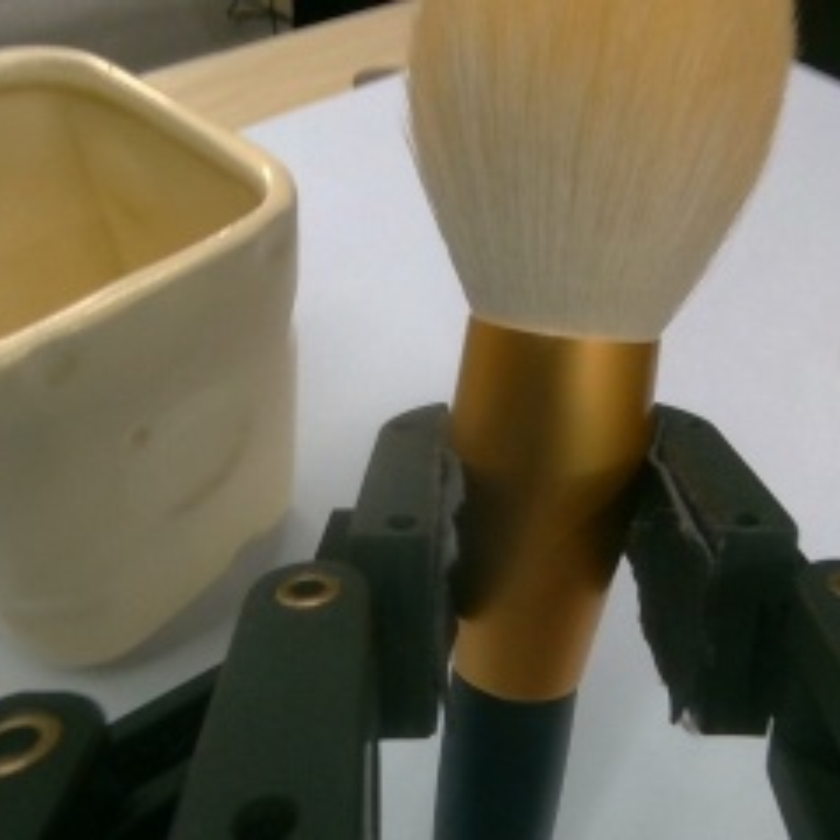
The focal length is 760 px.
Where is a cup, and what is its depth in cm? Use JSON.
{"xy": [12, 246], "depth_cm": 17.9}
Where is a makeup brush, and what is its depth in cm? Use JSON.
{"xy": [596, 103], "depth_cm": 6.6}
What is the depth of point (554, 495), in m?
0.082
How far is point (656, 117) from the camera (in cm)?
6.6
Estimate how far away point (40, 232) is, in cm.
18.3
